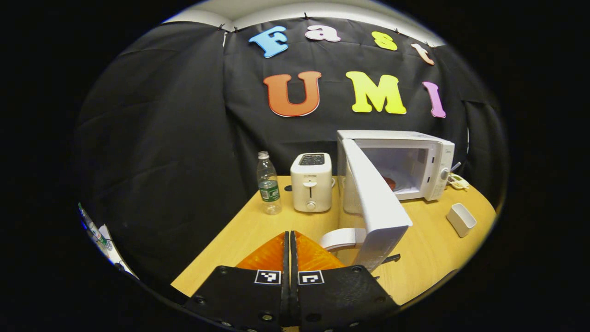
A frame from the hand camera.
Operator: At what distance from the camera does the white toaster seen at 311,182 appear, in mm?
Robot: That's 392 mm.
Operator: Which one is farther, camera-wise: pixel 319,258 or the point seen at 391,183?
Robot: the point seen at 391,183
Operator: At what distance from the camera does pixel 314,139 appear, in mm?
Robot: Somewhere near 725 mm.
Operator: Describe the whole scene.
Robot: A gripper with orange fingers and black-and-white markers reaches toward a light wooden table holding kitchen items, including an open white microwave. Behind the table hangs a black curtain with colourful letters on it.
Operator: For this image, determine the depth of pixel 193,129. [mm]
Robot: I'd say 526 mm.
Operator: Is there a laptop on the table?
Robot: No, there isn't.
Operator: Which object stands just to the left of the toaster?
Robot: A clear plastic bottle
